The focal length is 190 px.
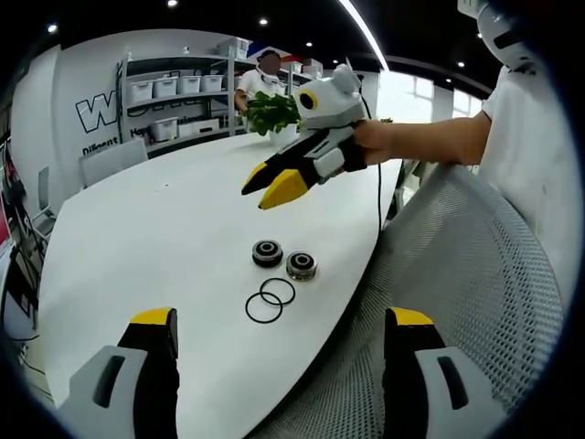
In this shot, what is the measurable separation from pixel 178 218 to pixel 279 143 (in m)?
0.73

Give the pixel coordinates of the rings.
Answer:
(270, 301)

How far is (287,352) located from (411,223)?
274 millimetres

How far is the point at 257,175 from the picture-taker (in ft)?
0.73

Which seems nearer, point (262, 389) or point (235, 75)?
point (262, 389)

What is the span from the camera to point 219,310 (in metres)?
0.20

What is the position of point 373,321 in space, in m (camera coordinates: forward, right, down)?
(0.199, 0.103, 0.118)

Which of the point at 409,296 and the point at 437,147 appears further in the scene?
the point at 437,147

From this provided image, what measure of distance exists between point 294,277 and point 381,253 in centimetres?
16.9

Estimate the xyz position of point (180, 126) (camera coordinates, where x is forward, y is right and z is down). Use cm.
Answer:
(198.9, -139.4, -126.2)

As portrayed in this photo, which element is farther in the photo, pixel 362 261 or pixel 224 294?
pixel 362 261

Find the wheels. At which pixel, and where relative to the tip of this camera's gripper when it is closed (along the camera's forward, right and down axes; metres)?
(302,264), offset (0.134, 0.014, -0.006)

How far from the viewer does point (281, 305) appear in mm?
216

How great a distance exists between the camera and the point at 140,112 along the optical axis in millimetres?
1633

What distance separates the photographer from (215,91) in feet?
6.31

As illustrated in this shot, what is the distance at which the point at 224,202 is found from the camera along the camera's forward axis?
1.409 ft

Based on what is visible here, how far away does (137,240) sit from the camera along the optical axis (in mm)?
300

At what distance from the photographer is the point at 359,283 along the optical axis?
0.26 meters

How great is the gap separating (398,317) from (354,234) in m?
0.27
